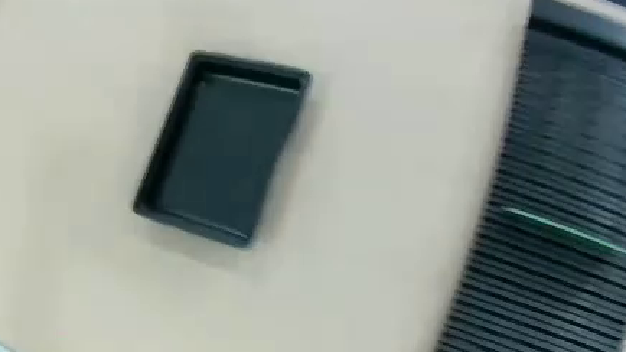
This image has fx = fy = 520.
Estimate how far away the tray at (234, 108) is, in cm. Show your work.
True size ≈ 18.9 cm
Edge pixels: (189, 231), (252, 61)
Size in pixels = sqrt((252 - 189)^2 + (231 - 61)^2) = 181 px
Distance = focal length * true size / size in pixels = 520 * 18.9 / 181 = 54.3 cm
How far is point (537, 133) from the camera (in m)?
0.433
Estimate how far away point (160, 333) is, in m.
0.532
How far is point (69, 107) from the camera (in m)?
0.607
